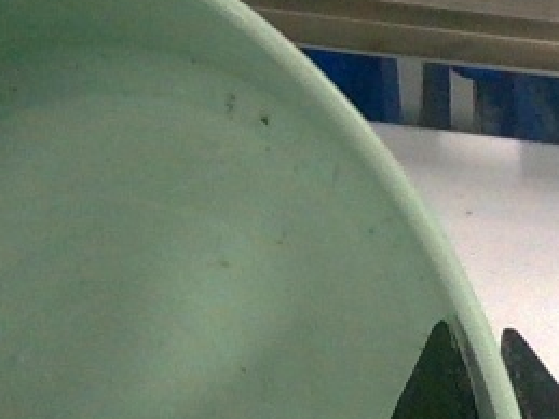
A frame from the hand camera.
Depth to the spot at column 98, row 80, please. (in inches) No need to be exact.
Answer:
approximately 4 inches
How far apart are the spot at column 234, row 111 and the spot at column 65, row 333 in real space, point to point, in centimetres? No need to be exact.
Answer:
approximately 4 centimetres
